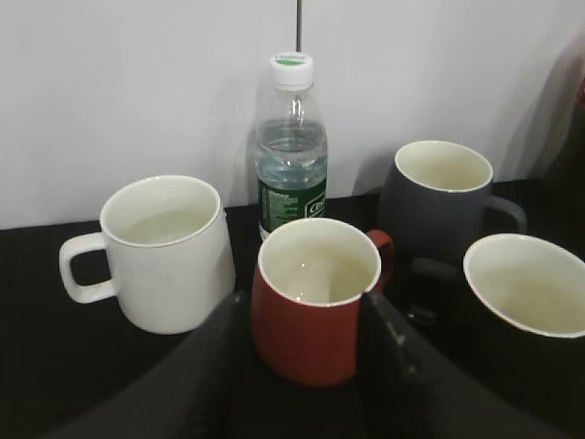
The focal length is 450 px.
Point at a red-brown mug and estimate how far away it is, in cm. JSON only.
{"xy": [317, 262], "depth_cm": 31.5}
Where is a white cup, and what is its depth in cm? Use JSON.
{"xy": [161, 270], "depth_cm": 29.2}
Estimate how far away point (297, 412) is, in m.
0.274
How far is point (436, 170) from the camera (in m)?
0.390
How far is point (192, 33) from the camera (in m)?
0.345
